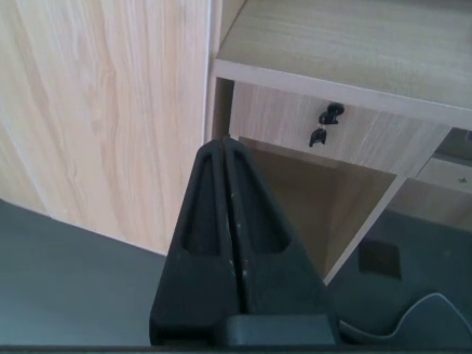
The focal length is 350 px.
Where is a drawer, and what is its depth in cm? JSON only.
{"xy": [383, 141], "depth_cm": 52.2}
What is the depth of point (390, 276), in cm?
106.9
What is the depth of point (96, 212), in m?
0.92
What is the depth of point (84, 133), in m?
0.70
